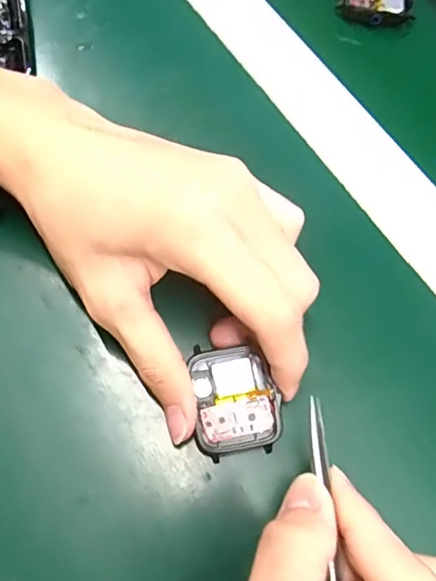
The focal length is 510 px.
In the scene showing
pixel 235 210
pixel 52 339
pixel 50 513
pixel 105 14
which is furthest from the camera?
pixel 105 14

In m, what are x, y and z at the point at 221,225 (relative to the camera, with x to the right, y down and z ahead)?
(0.001, -0.022, 0.174)

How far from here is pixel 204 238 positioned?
0.581 ft

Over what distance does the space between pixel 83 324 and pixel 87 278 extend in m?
0.036

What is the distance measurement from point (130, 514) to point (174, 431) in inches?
1.52

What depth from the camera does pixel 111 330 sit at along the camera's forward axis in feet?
0.690

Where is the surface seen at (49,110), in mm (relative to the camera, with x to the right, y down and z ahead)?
(-71, -76, 219)

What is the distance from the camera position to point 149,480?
209 millimetres

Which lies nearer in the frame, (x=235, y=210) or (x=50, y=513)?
(x=235, y=210)

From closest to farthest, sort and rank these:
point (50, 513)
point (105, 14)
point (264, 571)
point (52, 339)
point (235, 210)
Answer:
1. point (264, 571)
2. point (235, 210)
3. point (50, 513)
4. point (52, 339)
5. point (105, 14)

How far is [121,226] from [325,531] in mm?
128

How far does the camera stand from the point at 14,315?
23.1cm

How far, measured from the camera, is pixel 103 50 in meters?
0.310

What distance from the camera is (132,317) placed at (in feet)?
0.682

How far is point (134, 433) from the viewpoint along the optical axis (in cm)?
21.6

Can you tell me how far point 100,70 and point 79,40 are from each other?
0.072 feet

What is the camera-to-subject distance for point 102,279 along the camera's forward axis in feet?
0.675

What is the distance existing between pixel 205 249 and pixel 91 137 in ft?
0.265

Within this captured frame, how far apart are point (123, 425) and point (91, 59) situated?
21.7 cm

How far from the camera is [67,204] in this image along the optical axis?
0.206 metres

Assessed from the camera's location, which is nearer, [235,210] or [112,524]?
[235,210]

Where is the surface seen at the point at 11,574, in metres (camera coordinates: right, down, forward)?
(-0.081, 0.111, 0.192)
